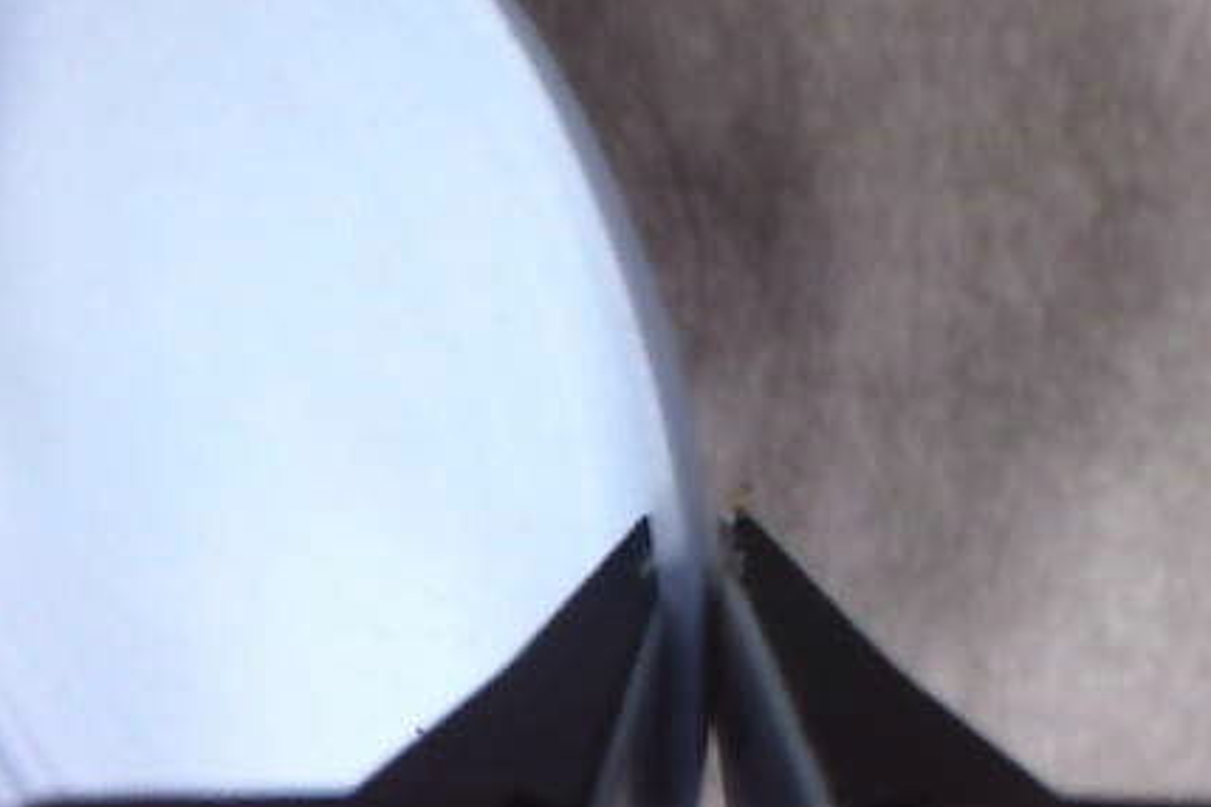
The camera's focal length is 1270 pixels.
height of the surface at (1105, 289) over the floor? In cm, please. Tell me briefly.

Relative to the floor, the height of the surface at (1105, 289) is 0.0 cm.

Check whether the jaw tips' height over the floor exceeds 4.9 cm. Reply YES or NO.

YES.

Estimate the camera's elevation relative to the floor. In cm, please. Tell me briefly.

The lens's height over the floor is 19.6 cm.

